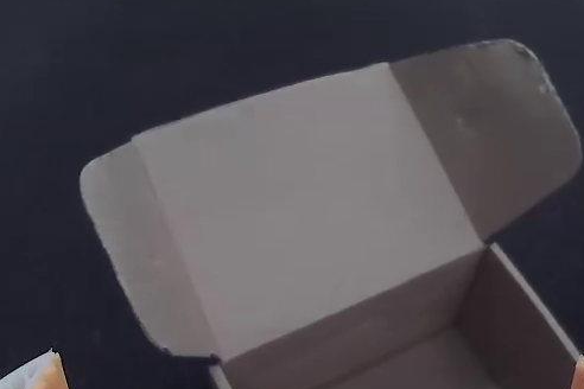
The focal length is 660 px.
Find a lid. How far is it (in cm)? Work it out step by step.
Pixel: (261, 214)
Edge pixels: (294, 85), (383, 291)
Apparent size = √((383 − 294)² + (291 − 85)²) = 224 px
Physical size ≈ 12.6 cm
Depth = focal length × physical size / apparent size = 660 × 12.6 / 224 = 37.1 cm
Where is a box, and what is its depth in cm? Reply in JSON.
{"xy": [292, 231], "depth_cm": 34.0}
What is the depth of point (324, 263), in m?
0.340
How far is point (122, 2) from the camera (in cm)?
66.4
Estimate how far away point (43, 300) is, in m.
0.431
